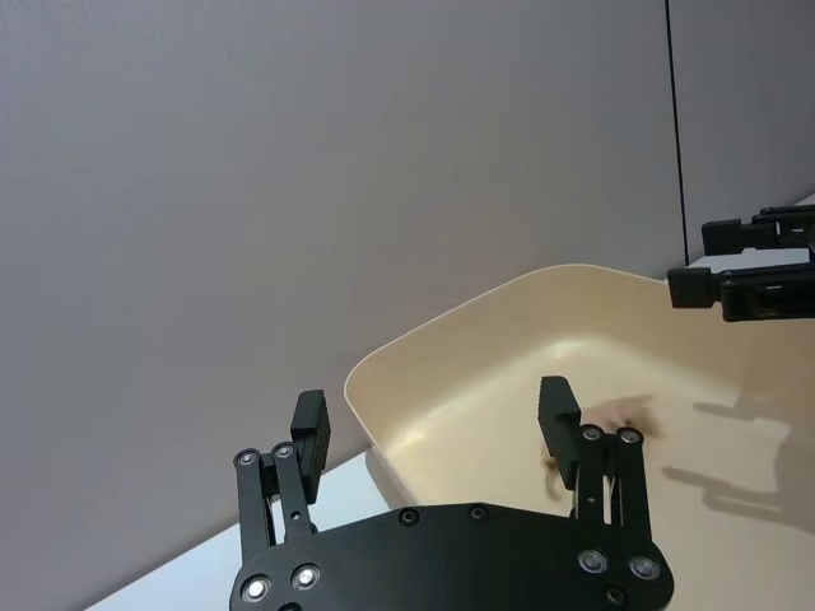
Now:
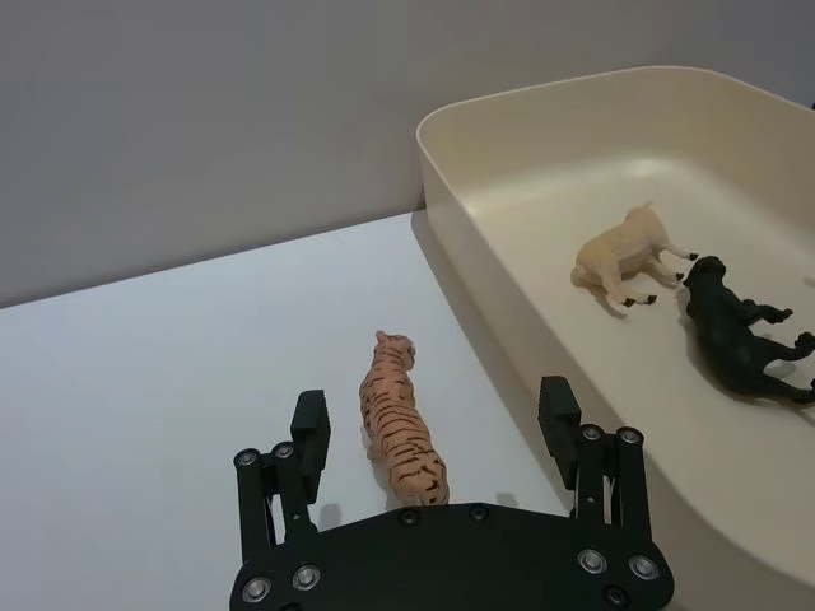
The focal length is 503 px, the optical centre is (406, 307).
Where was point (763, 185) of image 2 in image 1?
[663, 343]
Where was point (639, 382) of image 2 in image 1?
hidden
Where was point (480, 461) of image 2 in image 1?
out of view
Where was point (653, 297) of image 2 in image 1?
hidden
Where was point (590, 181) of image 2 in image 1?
[518, 375]
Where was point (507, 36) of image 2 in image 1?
[401, 288]
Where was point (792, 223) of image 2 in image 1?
[700, 371]
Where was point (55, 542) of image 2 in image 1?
out of view
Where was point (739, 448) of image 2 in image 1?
out of view
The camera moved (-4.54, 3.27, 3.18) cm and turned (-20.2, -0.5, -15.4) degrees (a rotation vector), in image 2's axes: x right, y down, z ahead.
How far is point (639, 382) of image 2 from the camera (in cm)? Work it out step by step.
In image 1: hidden, so can't triangulate
Estimated depth ≈ 27.4 cm
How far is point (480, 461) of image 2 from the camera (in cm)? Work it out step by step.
In image 1: out of view, so can't triangulate
Estimated depth ≈ 26.6 cm
